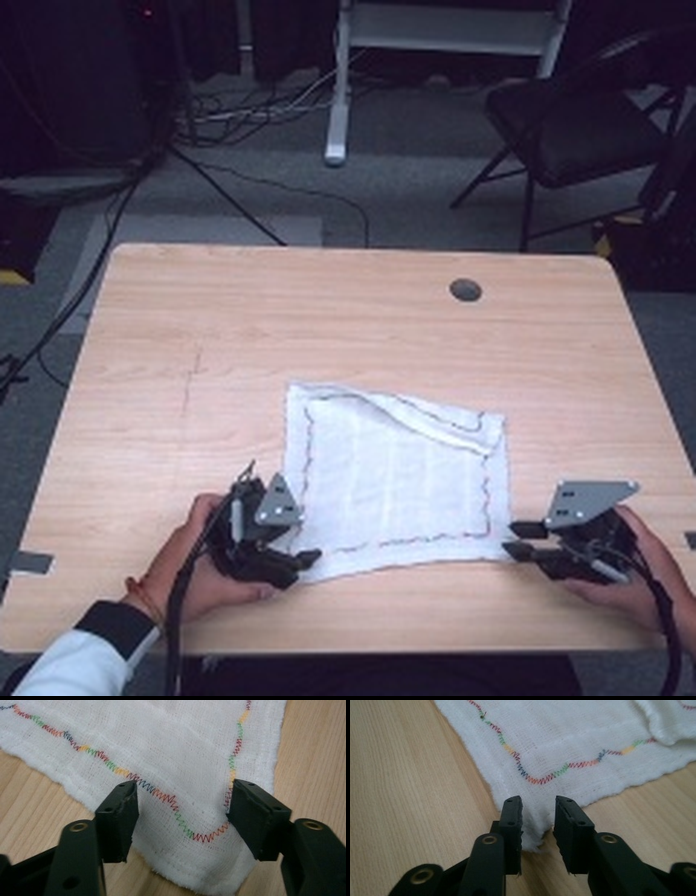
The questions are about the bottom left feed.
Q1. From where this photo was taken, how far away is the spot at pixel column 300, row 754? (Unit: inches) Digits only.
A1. 4.8

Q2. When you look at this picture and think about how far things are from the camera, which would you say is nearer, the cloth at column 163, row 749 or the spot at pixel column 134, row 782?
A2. spot at pixel column 134, row 782

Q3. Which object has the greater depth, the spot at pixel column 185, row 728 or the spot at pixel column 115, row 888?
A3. spot at pixel column 185, row 728

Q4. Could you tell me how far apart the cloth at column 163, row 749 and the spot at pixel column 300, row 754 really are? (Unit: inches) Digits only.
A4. 3.7

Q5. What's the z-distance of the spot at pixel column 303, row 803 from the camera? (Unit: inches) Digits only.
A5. 4.3

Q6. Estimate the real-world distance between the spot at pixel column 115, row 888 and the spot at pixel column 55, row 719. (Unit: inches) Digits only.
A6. 5.2

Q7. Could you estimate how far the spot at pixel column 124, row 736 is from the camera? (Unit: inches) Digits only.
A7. 5.1

